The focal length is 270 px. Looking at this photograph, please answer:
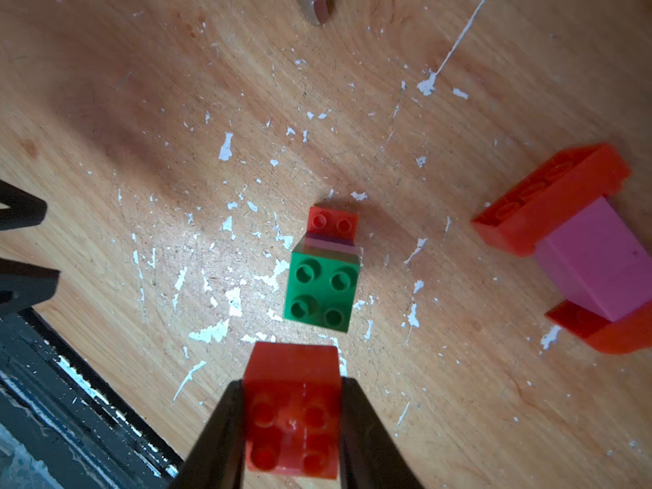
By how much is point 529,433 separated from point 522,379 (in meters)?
0.040

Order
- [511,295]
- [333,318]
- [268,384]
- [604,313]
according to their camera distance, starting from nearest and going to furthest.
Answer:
[268,384] < [333,318] < [604,313] < [511,295]

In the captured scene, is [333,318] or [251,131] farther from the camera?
[251,131]

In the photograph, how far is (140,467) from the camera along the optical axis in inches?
9.82

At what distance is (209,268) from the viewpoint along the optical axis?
0.690ft

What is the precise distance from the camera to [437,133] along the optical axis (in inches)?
7.39

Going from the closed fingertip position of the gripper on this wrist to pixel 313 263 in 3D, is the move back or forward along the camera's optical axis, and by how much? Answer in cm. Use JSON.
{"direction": "forward", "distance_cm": 2.5}

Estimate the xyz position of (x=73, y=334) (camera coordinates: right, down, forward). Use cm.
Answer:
(-23.4, 7.8, 22.8)

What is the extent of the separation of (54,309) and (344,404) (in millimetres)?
292

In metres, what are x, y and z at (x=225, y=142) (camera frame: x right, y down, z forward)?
(-0.075, -0.071, 0.194)

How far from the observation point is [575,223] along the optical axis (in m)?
0.163

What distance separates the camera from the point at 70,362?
0.237m

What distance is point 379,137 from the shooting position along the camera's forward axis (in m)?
0.189

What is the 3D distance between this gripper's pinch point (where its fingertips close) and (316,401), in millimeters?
12

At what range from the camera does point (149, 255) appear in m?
0.212

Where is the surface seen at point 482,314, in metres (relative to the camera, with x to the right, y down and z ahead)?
(0.106, 0.045, 0.206)

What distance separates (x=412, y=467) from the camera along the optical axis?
0.228 metres

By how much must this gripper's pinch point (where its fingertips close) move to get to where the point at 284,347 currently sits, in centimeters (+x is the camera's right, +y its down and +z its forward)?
(-0.5, -1.3, 0.6)

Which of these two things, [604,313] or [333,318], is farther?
[604,313]

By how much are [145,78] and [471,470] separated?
0.370 m

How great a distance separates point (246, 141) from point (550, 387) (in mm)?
267

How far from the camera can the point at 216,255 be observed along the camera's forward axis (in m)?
0.208

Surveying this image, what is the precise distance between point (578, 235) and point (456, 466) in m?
0.177

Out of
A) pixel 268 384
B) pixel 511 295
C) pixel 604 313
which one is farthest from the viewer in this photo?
pixel 511 295

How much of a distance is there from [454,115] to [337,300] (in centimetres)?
14.1

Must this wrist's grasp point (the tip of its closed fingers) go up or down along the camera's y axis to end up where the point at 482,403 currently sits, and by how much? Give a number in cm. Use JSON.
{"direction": "down", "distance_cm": 5.9}

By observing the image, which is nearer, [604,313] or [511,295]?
[604,313]
